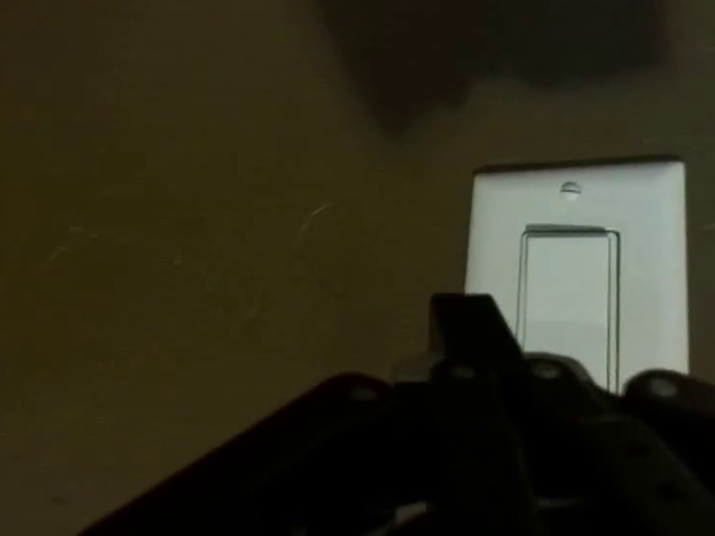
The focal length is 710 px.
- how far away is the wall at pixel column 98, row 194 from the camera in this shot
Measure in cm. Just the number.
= 35.2
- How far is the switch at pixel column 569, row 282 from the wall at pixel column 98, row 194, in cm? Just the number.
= 23.2
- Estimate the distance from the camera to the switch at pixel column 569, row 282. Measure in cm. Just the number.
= 24.4
